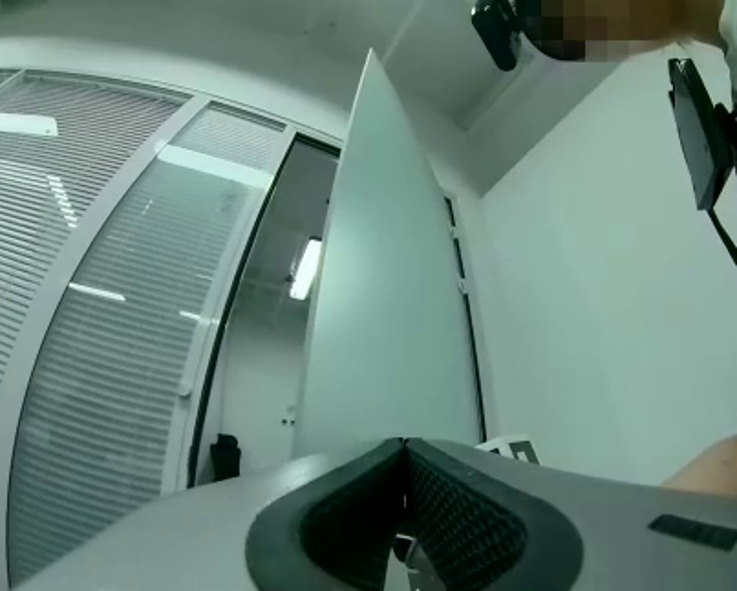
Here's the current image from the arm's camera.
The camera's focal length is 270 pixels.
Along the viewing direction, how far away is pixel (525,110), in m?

1.714

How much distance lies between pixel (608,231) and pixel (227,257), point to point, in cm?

131.7

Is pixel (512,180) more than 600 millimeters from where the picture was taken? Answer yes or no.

yes

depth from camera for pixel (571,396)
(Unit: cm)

80.4

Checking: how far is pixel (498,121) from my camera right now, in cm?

197.0

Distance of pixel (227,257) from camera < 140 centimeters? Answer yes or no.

yes

